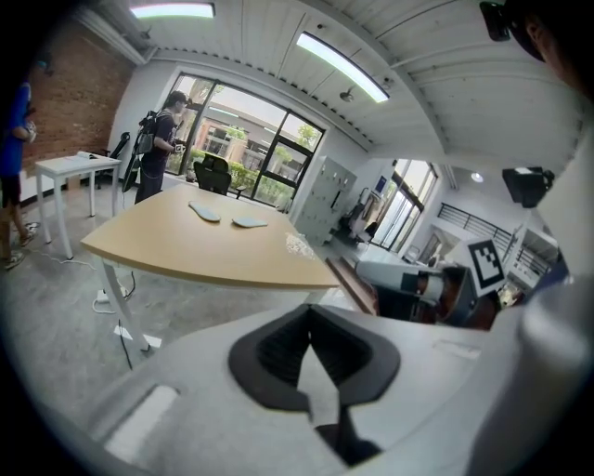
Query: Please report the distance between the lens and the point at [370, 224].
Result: Close to 3.95 metres.
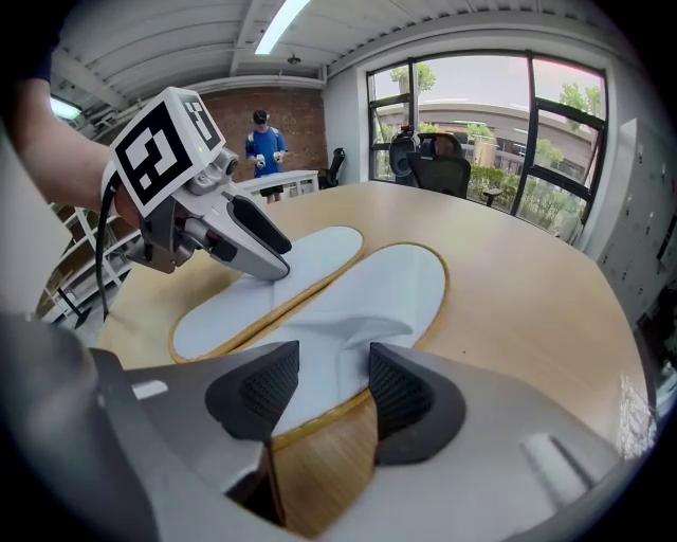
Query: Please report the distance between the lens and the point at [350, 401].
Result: Close to 0.08 metres.
